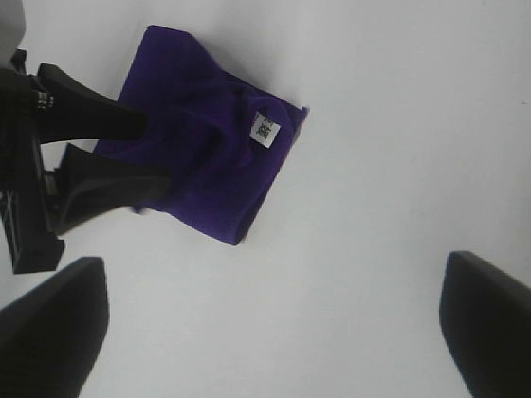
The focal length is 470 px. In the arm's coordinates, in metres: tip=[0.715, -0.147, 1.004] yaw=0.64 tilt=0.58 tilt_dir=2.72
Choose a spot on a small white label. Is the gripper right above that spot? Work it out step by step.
Small white label: at (265, 130)
Where the gripper would land: (364, 250)
Gap right in the image: about -0.075 m
Gap up in the image: about 0.093 m
Image right, in the arm's axes = (cos(yaw), sin(yaw)) = (cos(0.64), sin(0.64)) = (0.802, 0.597)
Image up, in the arm's axes = (-sin(yaw), cos(yaw)) = (-0.597, 0.802)
Move = gap right * image right + gap up * image up = -0.075 * (0.802, 0.597) + 0.093 * (-0.597, 0.802) = (-0.116, 0.030) m
Target = tip + move = (0.715, -0.147) + (-0.116, 0.030) = (0.599, -0.117) m
Distance to move = sqrt((-0.116)^2 + 0.030^2) = 0.120 m
Lined up (within 0.02 m)? 0.120 >= 0.02, so no
